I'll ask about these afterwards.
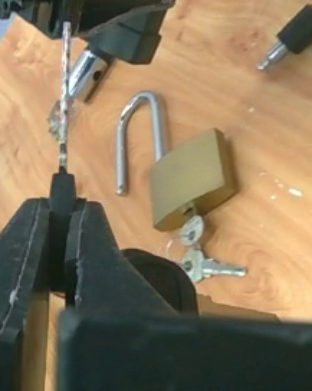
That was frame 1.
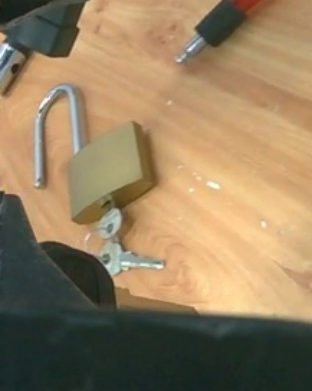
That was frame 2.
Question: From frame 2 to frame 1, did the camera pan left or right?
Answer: left

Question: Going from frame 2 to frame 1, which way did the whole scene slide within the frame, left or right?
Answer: right

